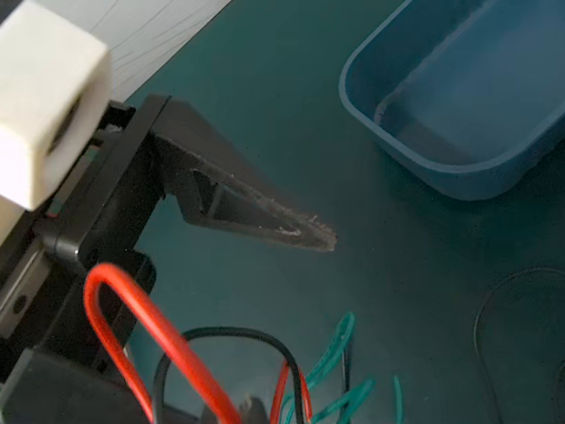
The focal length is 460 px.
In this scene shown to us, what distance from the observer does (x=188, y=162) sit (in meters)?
0.178

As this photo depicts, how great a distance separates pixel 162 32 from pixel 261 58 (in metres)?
0.194

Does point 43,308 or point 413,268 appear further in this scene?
point 413,268

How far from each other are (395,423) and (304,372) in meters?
0.073

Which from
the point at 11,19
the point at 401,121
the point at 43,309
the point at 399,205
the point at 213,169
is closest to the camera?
the point at 11,19

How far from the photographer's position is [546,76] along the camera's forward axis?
392 mm

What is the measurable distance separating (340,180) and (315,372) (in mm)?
163

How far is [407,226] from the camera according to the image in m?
0.390

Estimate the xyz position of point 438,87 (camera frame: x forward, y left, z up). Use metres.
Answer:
(0.429, -0.141, 0.109)

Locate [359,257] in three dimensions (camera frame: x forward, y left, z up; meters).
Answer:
(0.395, -0.063, -0.033)

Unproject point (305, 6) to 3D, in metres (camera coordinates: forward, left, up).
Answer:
(0.569, -0.029, 0.248)

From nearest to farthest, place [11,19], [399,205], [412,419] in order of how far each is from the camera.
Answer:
1. [11,19]
2. [412,419]
3. [399,205]

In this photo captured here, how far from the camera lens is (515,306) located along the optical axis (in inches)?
13.21

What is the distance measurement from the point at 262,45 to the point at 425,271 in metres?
0.344

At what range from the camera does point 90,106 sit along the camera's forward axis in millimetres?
104

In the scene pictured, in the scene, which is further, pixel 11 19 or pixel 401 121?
pixel 401 121

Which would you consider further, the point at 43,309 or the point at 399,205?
the point at 399,205

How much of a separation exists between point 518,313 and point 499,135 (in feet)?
0.440

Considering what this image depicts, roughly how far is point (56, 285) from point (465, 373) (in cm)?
27.5

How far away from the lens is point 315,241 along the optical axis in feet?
0.608

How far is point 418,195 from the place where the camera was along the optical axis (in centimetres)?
39.7

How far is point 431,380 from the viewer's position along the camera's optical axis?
0.337 m

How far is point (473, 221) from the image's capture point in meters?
0.371
